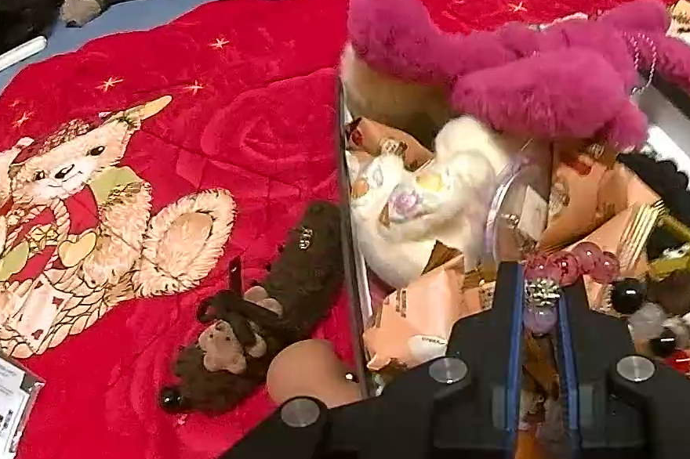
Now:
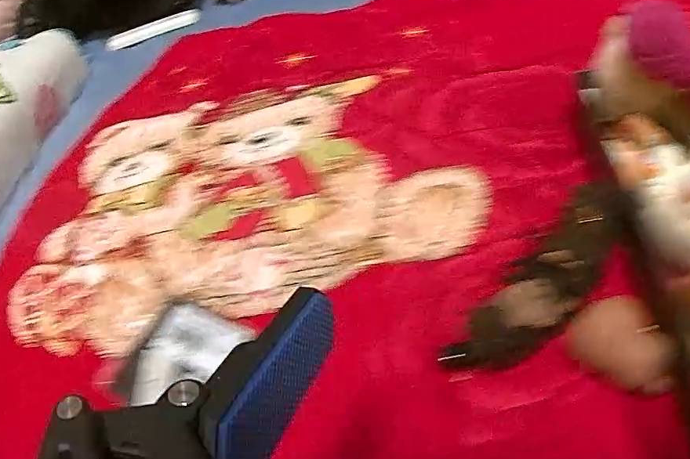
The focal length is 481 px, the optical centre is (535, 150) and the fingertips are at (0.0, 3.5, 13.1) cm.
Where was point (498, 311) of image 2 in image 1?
[202, 352]
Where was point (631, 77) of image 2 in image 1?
[364, 77]
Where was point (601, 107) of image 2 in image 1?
[344, 113]
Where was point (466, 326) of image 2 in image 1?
[175, 368]
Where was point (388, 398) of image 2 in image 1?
[117, 441]
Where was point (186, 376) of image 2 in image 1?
out of view
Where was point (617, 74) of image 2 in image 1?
[352, 75]
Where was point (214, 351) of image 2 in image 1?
[2, 392]
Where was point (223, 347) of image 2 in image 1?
[7, 388]
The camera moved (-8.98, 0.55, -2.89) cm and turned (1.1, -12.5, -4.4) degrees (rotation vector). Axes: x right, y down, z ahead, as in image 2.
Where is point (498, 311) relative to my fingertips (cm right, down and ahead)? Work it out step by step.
Same point in image 1: (202, 352)
Lens distortion: too large to triangulate
Depth by eye ≈ 19.6 cm
Right of the camera ≈ -1.6 cm
Down from the camera ≈ 6.8 cm
Offset = (right, down, depth) − fingertips = (-1.6, 6.8, 19.6) − (0.0, 3.5, 13.1) = (-1.6, 3.3, 6.5) cm
Between the fingers? no
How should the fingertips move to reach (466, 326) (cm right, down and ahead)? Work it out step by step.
Same point in image 1: (175, 368)
Lens distortion: too large to triangulate
Depth by eye ≈ 19.5 cm
Right of the camera ≈ -2.9 cm
Down from the camera ≈ 7.5 cm
Offset = (right, down, depth) − fingertips = (-2.9, 7.5, 19.5) − (0.0, 3.5, 13.1) = (-2.9, 4.0, 6.4) cm
Between the fingers? no
